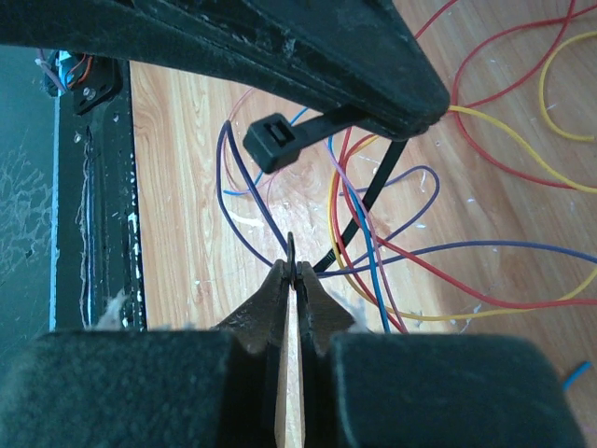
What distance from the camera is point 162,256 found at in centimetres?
30.2

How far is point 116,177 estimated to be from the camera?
0.360 metres

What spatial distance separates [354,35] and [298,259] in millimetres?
181

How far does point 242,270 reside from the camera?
0.857 feet

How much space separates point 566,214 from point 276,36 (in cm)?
17.9

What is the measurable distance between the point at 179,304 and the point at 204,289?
0.027 meters

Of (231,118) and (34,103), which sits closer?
(231,118)

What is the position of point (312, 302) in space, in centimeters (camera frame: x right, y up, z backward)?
(0.4, -2.2, -9.9)

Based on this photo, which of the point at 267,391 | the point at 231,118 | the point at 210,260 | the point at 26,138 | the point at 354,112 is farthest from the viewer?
the point at 26,138

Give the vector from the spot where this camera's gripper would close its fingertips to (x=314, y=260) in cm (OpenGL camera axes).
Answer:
(1.9, -0.6, -8.7)

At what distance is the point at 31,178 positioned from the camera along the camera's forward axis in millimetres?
436

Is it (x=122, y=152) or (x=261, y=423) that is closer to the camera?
(x=261, y=423)

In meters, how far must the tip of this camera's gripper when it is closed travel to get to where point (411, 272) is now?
0.093

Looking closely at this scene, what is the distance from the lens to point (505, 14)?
0.697 ft

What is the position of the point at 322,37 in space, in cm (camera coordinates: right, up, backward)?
(0.5, 3.5, -6.8)

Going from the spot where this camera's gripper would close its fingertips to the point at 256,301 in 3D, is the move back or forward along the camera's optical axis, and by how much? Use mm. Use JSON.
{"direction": "back", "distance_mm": 48}

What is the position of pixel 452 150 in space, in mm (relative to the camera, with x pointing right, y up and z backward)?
(91, 41, -210)

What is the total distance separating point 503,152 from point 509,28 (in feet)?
0.251

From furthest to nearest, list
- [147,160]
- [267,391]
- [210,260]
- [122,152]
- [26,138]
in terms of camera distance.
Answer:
[26,138], [122,152], [147,160], [210,260], [267,391]

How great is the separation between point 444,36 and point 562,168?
10.8 cm

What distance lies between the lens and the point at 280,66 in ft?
0.235

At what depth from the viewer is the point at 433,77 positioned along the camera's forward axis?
0.253ft

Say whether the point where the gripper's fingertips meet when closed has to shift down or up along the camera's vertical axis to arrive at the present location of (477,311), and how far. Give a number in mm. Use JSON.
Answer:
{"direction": "down", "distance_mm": 27}

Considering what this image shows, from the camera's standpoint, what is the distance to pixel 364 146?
237 mm

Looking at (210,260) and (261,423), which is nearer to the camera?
(261,423)

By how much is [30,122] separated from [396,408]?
58.1 cm

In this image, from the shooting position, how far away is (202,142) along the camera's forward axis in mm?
308
